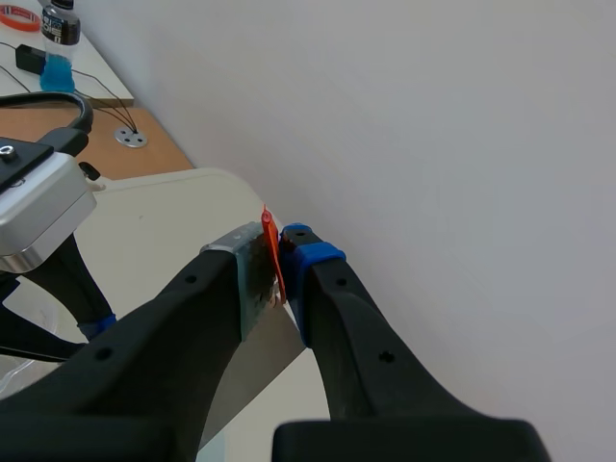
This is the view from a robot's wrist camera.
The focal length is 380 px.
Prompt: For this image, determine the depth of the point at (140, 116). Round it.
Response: ~39 inches.

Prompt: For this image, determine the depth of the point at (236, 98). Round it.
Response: ~31 inches.

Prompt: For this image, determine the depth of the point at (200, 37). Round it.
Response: ~32 inches.

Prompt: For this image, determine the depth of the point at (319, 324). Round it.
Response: ~4 inches.

